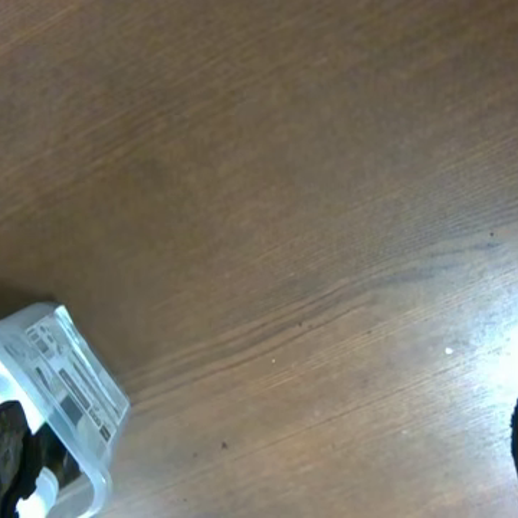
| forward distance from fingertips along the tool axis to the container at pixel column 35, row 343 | 165 millimeters |
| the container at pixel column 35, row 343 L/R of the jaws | left |
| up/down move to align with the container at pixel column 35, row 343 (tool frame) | down by 95 millimeters |
